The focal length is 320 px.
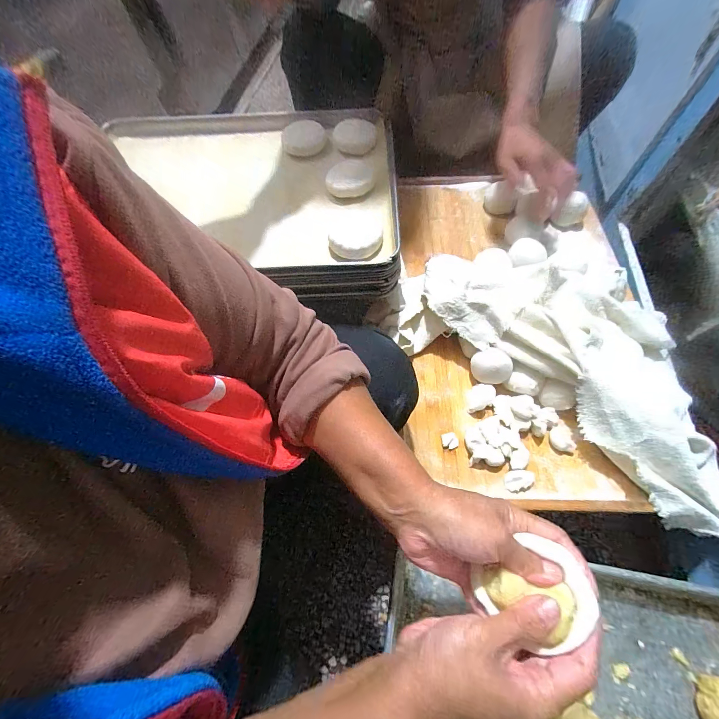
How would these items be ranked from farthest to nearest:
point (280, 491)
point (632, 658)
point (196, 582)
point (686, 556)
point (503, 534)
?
point (280, 491) → point (686, 556) → point (632, 658) → point (503, 534) → point (196, 582)

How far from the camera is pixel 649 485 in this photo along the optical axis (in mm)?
412

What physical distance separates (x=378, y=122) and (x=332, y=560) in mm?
848

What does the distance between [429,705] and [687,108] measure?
3.045 feet

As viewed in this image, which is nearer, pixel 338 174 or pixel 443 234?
pixel 338 174

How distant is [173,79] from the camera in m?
1.029

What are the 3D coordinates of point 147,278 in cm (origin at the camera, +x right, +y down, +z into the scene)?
(-10.6, -4.1, 16.1)

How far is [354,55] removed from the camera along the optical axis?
53.7 centimetres

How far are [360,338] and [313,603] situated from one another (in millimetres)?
515

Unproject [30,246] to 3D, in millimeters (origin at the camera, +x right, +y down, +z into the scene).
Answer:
(-115, -40, 112)

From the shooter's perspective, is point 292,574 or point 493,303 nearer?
point 493,303

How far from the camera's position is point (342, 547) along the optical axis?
0.644 meters

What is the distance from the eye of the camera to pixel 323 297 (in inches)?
20.17

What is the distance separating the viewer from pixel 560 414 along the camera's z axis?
489mm

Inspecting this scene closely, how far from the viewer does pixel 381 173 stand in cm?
52.1

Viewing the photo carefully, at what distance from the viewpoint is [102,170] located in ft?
0.476

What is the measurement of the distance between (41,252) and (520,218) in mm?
704

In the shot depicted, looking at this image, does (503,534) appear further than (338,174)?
No

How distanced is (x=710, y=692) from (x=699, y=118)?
826 mm

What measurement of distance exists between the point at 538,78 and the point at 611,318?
423mm

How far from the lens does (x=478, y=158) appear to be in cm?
75.6

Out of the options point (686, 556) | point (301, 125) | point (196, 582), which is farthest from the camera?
point (301, 125)

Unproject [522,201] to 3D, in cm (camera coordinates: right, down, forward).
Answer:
(30.8, -29.9, 60.7)
